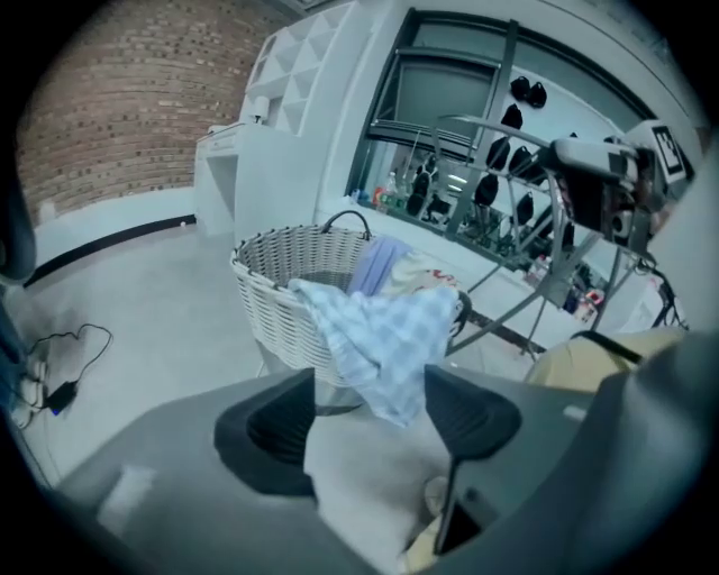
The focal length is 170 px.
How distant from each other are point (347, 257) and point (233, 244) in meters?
1.039

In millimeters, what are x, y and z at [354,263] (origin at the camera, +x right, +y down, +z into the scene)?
(-40, -57, 488)

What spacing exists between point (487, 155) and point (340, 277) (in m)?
1.218

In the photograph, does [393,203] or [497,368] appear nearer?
[497,368]

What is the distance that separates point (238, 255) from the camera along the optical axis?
0.699ft

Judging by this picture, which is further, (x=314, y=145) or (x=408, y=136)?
(x=408, y=136)

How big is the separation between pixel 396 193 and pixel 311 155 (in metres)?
0.784

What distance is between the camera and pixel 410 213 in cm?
134.5

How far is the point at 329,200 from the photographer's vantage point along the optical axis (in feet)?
4.041

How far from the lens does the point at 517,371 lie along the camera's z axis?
708mm

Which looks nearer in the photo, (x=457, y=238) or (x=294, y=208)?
(x=294, y=208)

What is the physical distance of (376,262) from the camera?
1.542ft

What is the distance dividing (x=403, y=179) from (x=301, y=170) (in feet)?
2.835

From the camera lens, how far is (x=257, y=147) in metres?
0.591

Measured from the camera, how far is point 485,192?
93.2 cm

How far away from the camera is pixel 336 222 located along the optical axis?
1.204 meters

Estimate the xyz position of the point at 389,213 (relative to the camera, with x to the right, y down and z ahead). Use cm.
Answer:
(17.1, -56.4, 132.1)
